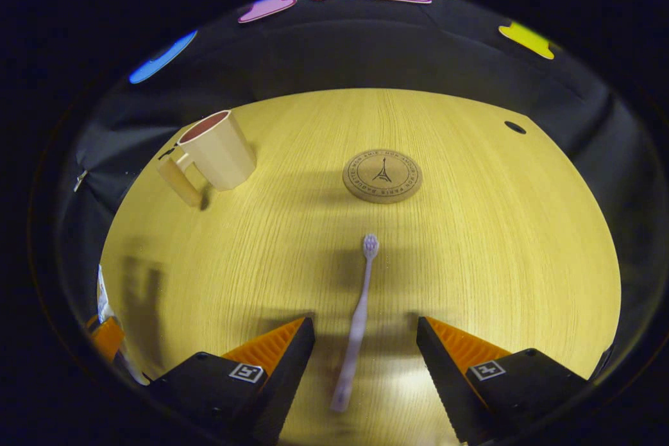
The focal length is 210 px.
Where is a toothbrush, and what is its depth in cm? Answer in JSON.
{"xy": [345, 379], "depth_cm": 12.5}
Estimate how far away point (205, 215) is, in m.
0.218
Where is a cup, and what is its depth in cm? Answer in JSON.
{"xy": [214, 145], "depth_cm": 16.6}
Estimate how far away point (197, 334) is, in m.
0.145
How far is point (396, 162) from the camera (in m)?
0.237
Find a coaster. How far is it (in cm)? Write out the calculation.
Location: (382, 174)
Edges: (343, 176), (421, 176)
Apparent size = 421 - 343 = 78 px
Physical size: about 9.0 cm
Depth = focal length * physical size / apparent size = 210 * 9.0 / 78 = 24.2 cm
